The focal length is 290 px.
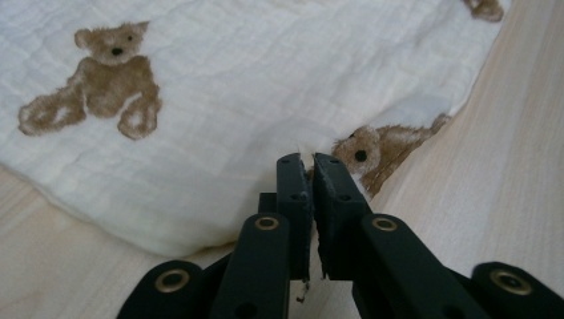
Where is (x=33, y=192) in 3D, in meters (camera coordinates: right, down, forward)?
(-0.104, 0.014, 0.120)

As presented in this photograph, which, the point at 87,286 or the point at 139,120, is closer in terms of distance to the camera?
the point at 87,286

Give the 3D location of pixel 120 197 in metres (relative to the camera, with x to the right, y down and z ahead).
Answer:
(-0.067, 0.016, 0.119)

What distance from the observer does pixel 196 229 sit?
114 mm

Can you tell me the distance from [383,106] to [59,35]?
0.585 feet

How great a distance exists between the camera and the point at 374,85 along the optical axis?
14.3 centimetres

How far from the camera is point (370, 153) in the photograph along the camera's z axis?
0.359 feet

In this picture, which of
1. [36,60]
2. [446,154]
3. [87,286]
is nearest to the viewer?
[87,286]

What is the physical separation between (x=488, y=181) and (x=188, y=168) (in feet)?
0.423

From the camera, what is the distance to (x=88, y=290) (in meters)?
0.104

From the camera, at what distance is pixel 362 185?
0.101 meters

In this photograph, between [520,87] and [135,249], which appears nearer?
[135,249]

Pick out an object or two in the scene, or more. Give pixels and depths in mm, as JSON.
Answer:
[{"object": "cloth", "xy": [233, 85], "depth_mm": 143}]

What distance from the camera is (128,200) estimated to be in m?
0.118

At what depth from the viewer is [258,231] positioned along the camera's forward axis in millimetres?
68

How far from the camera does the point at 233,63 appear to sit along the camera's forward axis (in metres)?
0.149

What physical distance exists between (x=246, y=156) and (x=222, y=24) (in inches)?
3.30

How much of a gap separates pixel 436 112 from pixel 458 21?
0.069 meters
